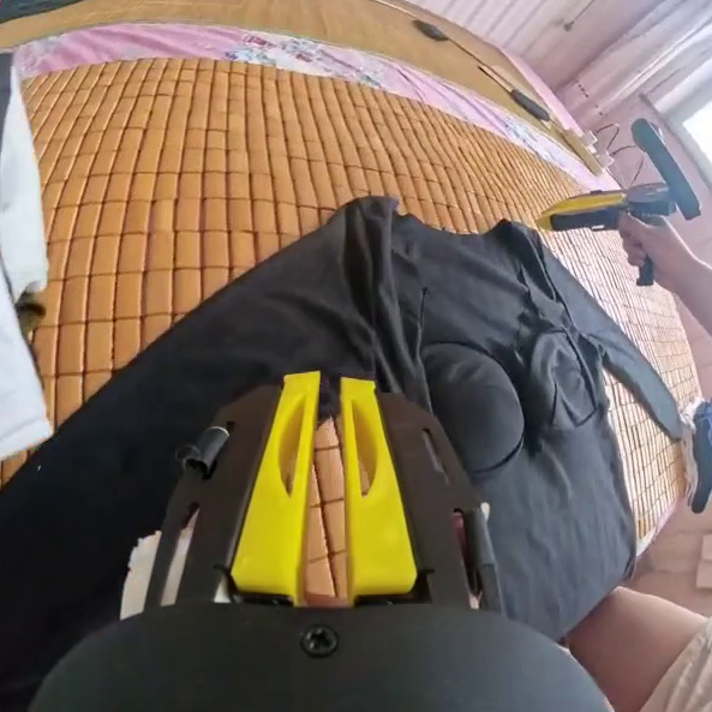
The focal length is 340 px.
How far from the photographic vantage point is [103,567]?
0.15 m

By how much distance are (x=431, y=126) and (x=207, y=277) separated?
17.80 inches

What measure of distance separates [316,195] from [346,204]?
0.03 metres

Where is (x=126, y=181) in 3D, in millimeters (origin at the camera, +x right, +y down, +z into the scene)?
(-204, -162, 240)

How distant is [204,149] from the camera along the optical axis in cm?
28.9

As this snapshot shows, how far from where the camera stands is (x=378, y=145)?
39.4 cm

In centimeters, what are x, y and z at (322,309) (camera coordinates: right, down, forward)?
(-2.7, -3.8, 27.0)

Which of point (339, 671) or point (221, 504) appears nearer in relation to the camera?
point (339, 671)

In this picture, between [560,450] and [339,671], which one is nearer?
[339,671]

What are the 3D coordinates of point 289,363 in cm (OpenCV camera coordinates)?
(-4.9, 0.5, 24.5)

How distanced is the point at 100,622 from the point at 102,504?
8.0 cm

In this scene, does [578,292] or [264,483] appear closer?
[264,483]

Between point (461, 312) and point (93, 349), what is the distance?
0.33 metres

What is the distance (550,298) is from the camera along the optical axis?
42.6 centimetres

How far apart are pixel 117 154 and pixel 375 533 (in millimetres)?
381

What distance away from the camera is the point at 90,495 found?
6.32 inches

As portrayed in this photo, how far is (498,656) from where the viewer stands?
0.04 metres

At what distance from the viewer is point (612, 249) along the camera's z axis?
2.142ft

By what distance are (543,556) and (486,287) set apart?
0.30 metres

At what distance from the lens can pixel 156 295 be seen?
22.4cm

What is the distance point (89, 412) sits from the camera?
17.9cm

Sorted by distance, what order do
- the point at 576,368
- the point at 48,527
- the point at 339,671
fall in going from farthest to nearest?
the point at 576,368 → the point at 48,527 → the point at 339,671

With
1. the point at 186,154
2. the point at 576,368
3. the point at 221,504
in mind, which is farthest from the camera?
the point at 576,368
